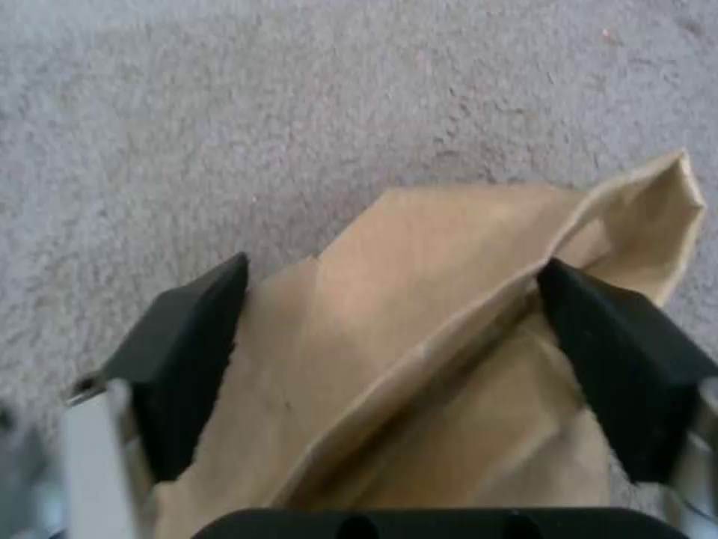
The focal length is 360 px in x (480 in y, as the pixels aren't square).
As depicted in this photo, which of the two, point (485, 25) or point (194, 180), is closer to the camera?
point (194, 180)

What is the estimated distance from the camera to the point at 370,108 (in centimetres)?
16.3

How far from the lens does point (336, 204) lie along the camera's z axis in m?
0.151

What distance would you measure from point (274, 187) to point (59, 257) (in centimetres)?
8.3

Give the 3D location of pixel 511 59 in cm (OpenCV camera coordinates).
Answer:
(7.1, -7.4, 17.2)

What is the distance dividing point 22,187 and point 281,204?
102 mm

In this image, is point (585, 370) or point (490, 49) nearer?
point (585, 370)

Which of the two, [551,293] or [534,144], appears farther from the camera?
[534,144]

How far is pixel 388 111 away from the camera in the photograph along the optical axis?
16.3 centimetres

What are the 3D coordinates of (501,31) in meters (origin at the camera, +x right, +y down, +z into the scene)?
(0.068, -0.086, 0.176)

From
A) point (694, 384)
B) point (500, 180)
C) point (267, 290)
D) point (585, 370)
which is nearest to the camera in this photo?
point (694, 384)

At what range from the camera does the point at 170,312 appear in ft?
0.305

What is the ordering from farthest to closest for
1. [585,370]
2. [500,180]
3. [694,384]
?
[500,180] > [585,370] > [694,384]

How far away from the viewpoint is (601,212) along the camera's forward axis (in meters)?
0.127

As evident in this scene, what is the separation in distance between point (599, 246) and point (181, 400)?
0.138 metres

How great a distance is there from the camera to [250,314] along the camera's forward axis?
12.9 cm

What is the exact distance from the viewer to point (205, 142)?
0.509 ft

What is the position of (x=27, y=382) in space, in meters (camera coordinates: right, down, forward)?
(-0.116, 0.030, 0.126)

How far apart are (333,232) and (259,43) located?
79 millimetres

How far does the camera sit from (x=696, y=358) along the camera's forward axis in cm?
7.8

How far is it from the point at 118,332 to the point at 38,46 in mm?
111

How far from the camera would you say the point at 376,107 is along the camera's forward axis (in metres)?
0.164

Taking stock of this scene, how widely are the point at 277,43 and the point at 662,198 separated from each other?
0.162 m
